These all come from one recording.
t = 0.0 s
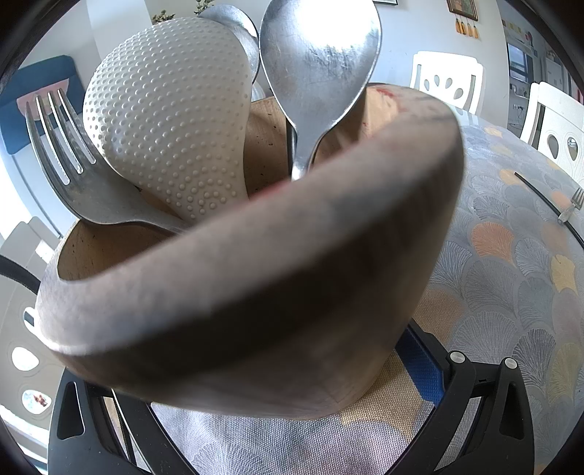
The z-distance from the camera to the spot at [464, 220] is 15.7 centimetres.
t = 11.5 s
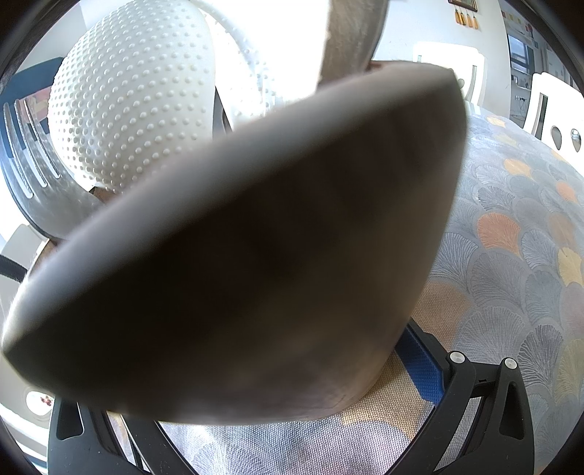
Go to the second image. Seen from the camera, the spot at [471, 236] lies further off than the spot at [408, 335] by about 4.8 centimetres.
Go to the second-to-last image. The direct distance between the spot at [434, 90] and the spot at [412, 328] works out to 91.1 centimetres.
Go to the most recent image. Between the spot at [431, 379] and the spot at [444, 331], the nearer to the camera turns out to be the spot at [431, 379].
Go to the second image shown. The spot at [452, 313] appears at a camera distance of 10.2 centimetres.
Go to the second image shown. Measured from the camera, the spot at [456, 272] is 11.7 centimetres away.
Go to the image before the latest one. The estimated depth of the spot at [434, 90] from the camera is 55.9 centimetres.
